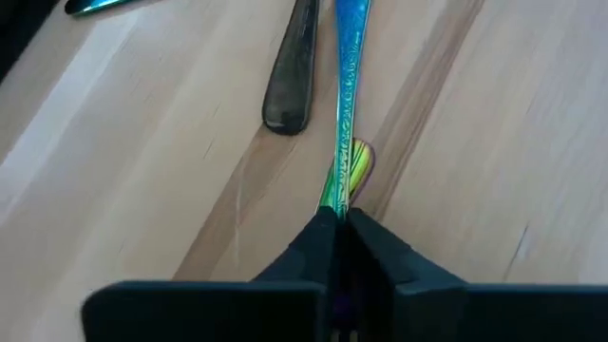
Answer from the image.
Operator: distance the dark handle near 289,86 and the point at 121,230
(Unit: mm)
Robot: 90
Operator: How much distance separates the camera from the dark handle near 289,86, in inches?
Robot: 4.8
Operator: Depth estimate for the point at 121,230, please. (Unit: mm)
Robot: 125
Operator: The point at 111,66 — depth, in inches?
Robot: 5.6
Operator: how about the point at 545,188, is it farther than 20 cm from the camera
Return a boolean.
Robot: False
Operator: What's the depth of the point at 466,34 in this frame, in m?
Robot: 0.115
